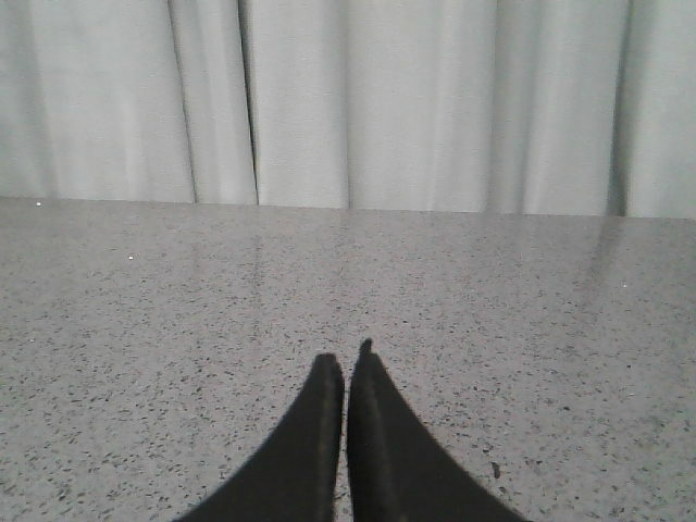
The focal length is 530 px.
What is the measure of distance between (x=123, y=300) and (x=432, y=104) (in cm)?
36.9

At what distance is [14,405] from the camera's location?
27.4cm

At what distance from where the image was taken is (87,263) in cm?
45.3

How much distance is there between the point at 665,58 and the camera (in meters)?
0.553

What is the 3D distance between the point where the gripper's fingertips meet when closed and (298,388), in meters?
0.180

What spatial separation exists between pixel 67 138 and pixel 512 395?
1.852ft

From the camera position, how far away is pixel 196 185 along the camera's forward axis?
0.630 metres

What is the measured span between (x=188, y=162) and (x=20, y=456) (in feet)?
1.388

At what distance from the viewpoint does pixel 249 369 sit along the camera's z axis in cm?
30.4

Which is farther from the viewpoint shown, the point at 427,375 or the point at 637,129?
the point at 637,129

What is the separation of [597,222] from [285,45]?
1.248ft

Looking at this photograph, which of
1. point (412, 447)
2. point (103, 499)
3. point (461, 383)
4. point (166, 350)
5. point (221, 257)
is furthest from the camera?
point (221, 257)

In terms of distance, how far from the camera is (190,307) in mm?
378

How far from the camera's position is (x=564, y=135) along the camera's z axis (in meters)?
0.583

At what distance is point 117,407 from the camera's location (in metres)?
0.273

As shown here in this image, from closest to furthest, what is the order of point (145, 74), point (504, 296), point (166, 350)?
point (166, 350), point (504, 296), point (145, 74)

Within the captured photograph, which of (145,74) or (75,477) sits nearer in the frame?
(75,477)

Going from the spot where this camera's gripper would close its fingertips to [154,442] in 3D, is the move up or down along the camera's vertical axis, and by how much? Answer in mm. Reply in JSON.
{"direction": "down", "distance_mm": 60}

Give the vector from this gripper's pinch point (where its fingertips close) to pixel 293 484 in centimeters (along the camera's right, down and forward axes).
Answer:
(-0.7, -0.2, -4.9)

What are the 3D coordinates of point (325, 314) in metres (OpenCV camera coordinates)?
(-0.016, 0.052, 0.367)

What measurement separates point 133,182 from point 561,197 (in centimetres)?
49.1

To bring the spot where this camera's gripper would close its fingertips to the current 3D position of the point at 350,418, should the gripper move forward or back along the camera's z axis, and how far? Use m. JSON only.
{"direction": "back", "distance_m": 0.018}

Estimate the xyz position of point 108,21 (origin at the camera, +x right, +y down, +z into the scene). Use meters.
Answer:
(-0.251, -0.228, 0.565)

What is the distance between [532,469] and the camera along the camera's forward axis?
0.236 m

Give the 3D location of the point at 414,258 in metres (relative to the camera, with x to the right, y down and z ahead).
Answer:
(0.058, 0.016, 0.470)

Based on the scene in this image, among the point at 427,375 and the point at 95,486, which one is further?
the point at 427,375

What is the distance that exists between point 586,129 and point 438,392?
0.417m
